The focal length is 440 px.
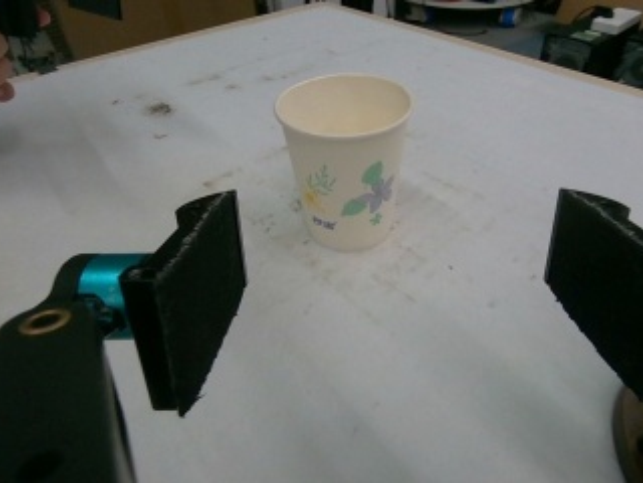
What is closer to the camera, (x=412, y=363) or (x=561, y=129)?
(x=412, y=363)

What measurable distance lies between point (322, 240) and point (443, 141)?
0.492 feet

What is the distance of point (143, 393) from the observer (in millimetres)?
198

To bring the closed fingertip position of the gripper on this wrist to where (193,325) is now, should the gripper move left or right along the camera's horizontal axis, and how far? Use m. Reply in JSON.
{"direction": "left", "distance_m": 0.042}

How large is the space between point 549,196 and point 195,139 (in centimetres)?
27.7

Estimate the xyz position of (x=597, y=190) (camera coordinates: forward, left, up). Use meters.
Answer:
(0.282, -0.189, 0.035)

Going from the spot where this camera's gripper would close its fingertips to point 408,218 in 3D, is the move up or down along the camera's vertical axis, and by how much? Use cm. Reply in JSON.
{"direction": "up", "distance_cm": 2.1}

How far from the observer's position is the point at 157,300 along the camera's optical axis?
69mm

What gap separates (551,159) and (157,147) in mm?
307

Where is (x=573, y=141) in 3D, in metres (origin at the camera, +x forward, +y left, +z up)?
(0.330, -0.201, 0.079)

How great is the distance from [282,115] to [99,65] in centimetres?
39.8

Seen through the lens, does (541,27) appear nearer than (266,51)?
No

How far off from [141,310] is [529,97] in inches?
16.48

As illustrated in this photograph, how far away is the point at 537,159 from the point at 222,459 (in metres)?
0.285

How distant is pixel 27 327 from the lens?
2.67 inches

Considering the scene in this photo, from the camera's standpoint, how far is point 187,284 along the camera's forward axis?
3.10 inches

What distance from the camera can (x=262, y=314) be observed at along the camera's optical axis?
22.6 centimetres

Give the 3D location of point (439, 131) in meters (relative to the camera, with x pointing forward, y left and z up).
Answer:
(0.356, -0.098, 0.091)

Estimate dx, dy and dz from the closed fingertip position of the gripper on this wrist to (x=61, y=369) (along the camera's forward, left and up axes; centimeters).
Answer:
(-5.1, 5.3, -1.0)

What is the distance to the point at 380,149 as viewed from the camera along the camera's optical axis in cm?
21.2

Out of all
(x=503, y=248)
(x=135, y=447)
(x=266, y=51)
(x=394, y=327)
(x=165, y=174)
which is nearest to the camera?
(x=135, y=447)

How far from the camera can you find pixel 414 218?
0.273 metres

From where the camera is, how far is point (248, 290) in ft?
0.785

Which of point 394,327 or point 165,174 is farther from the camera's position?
point 165,174

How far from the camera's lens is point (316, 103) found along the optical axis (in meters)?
0.246

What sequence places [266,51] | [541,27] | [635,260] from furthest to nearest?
1. [541,27]
2. [266,51]
3. [635,260]

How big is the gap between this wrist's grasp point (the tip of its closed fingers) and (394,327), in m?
0.109
